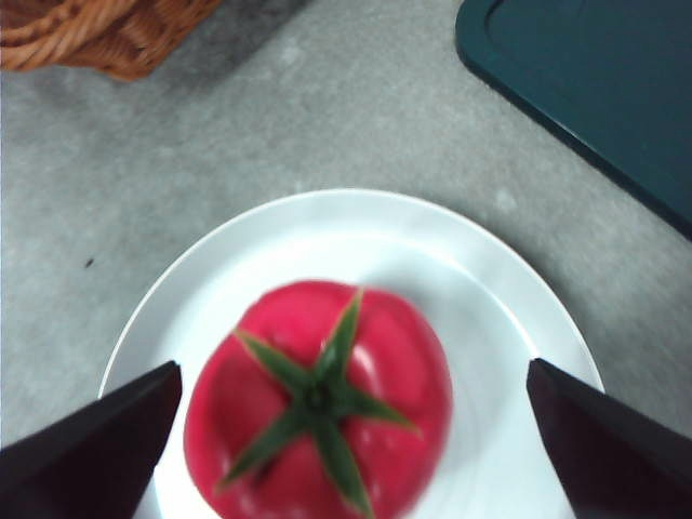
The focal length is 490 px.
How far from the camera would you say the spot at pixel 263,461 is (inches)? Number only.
5.0

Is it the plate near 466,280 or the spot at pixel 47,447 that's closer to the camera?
spot at pixel 47,447

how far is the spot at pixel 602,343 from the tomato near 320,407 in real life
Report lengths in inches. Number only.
4.4

